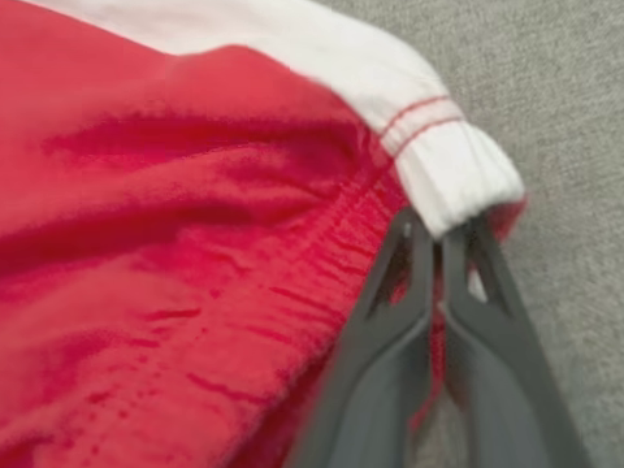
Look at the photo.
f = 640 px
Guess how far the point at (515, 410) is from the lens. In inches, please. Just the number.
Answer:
2.6
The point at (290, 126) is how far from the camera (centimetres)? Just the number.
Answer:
12.3
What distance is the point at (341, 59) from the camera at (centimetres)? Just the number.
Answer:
11.9
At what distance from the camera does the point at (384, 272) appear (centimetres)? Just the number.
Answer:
8.8
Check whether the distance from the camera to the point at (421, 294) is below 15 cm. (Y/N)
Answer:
Y
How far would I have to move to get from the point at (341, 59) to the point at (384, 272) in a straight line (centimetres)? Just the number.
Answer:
4.9
